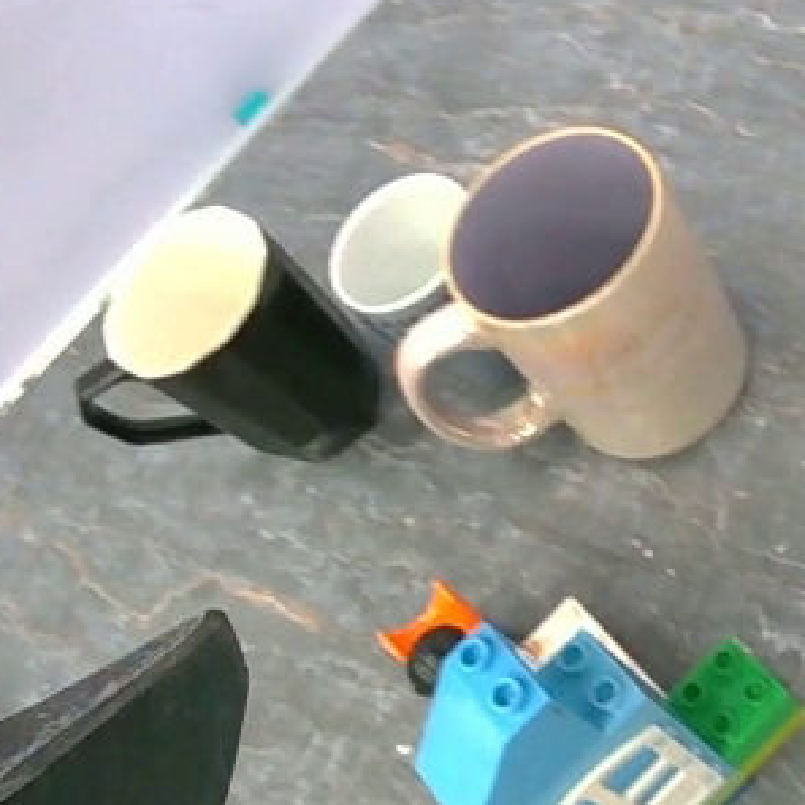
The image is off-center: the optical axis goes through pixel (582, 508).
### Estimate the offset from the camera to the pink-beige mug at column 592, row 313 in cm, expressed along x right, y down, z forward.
(0.3, -6.7, 40.5)

